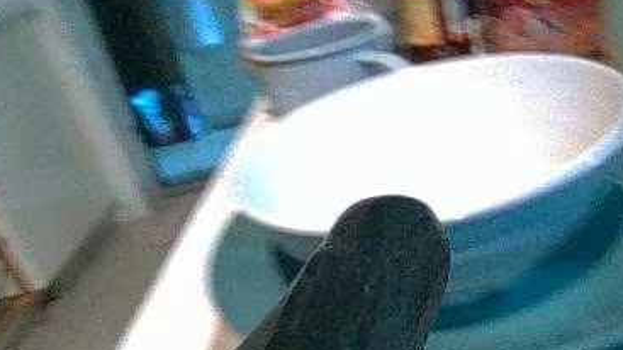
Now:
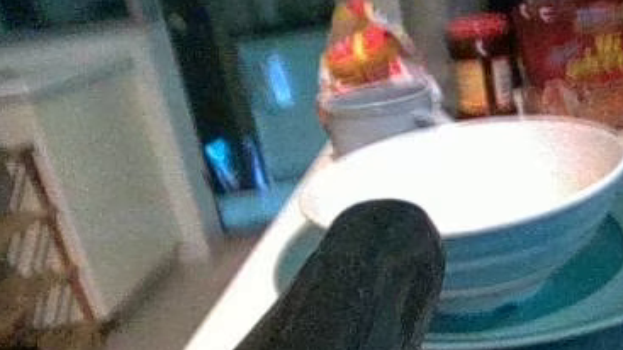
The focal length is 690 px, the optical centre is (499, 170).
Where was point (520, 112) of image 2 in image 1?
[479, 46]
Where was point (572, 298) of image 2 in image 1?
[578, 276]
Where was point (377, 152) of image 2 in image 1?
[321, 110]
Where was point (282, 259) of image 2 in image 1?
[215, 254]
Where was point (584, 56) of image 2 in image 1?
out of view
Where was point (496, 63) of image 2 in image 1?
out of view
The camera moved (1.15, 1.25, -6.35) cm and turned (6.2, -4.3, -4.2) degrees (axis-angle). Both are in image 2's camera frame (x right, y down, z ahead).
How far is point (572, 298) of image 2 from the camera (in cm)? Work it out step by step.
Same point in image 1: (578, 276)
Lens distortion: small
With the camera's turn undone = (578, 276) rotated by (-6.2, 4.3, 4.2) degrees = (622, 363)
Disparity in y = 363 - 298 = 65 px
Pixels from centre = 363 - 170 = 193 px
Depth = (focal length × move down - pixels from centre × move ahead) / disparity = (690 × 1.25 - 193 × (-6.35)) / 65 = (862.5 - (-1225.55)) / 65 = 2088.05 / 65 = 32.1 cm
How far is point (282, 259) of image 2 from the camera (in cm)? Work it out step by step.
Same point in image 1: (215, 254)
Lens distortion: small
With the camera's turn undone = (215, 254) rotated by (-6.2, 4.3, 4.2) degrees = (262, 308)
Disparity in y = 308 - 259 = 49 px
Pixels from centre = 308 - 170 = 138 px
Depth = (focal length × move down - pixels from centre × move ahead) / disparity = (690 × 1.25 - 138 × (-6.35)) / 49 = (862.5 - (-876.3)) / 49 = 1738.8 / 49 = 35.5 cm
